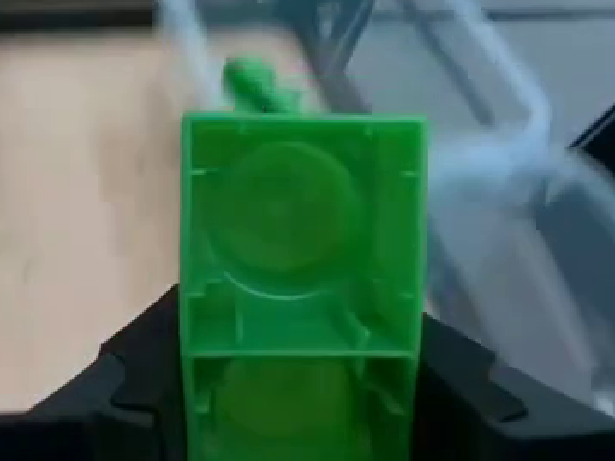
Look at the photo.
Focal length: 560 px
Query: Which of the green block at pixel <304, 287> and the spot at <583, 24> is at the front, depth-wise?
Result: the green block at pixel <304, 287>
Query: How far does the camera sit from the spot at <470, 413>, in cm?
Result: 6.5 cm
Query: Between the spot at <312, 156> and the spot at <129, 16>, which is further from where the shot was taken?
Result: the spot at <129, 16>
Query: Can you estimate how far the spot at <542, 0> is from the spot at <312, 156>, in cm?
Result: 288.2 cm
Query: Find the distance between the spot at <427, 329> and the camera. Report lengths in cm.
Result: 8.7 cm
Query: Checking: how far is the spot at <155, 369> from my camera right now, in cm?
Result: 6.8 cm
